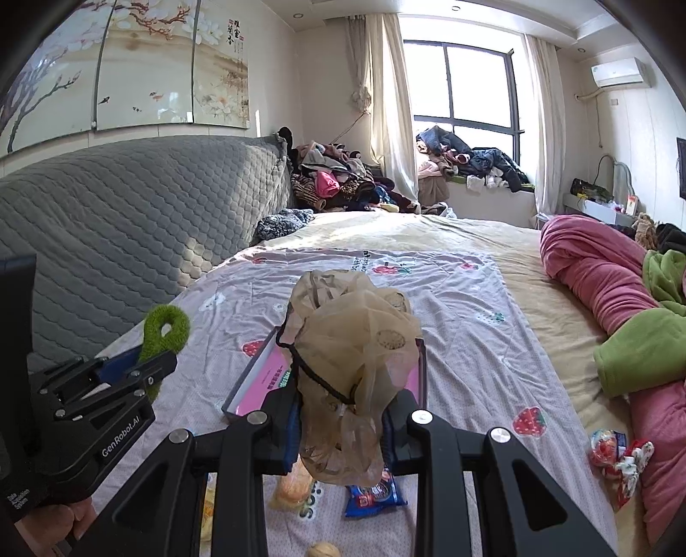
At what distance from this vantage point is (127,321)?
59.8 centimetres

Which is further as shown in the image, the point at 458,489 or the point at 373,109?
the point at 373,109

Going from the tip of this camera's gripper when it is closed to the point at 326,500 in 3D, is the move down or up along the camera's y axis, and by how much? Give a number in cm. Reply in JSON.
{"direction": "down", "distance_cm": 21.0}

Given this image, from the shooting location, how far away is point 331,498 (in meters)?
0.256

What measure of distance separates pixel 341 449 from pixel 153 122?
1.366m

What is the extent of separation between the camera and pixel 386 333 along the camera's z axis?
8.8 cm

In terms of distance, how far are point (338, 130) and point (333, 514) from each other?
2818 millimetres

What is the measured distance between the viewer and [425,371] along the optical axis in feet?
1.338

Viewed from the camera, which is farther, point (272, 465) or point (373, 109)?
point (373, 109)

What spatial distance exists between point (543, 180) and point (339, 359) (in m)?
3.076

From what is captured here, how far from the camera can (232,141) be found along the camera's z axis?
119.3 centimetres

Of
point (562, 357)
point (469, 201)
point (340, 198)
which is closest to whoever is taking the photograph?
point (562, 357)

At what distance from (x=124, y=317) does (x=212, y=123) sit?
1.206 meters

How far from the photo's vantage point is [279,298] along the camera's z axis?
68.3 centimetres

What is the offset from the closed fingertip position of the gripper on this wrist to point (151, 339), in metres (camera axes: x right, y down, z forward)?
(-0.152, -0.005, 0.039)

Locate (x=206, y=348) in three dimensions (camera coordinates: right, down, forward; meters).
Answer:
(-0.300, 0.109, 0.525)

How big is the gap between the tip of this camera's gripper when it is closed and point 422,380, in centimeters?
32.7

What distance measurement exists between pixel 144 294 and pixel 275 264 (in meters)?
0.466

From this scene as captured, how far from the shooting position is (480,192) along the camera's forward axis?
232.1 centimetres

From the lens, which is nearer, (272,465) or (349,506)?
(272,465)

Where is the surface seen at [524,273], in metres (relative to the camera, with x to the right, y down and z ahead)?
(0.646, -0.092, 0.762)

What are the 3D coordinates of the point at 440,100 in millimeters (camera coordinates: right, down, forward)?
(1249, -2490, 2422)

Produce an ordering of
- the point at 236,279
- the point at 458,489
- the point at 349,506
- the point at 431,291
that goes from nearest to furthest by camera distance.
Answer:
the point at 458,489, the point at 349,506, the point at 431,291, the point at 236,279

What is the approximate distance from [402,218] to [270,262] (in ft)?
2.932

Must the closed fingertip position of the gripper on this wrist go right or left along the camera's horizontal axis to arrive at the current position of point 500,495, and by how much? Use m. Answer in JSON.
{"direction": "right", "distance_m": 0.038}

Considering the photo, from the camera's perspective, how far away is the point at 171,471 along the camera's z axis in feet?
0.157

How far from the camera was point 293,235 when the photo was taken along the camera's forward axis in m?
1.266
